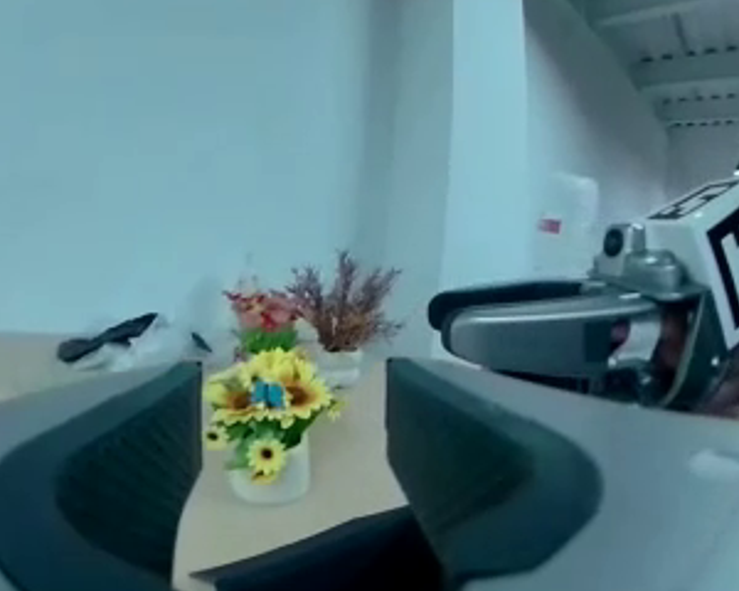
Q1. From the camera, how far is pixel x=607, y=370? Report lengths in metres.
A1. Around 0.16 m.

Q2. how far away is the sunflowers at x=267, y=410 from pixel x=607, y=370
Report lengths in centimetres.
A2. About 35 cm.

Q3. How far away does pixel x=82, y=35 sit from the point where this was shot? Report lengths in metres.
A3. Looks like 0.53 m.

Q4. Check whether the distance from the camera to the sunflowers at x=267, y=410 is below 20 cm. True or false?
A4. False.

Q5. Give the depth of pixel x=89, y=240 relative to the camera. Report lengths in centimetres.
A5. Roughly 71 cm.

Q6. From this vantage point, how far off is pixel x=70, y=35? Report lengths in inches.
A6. That's 20 in.

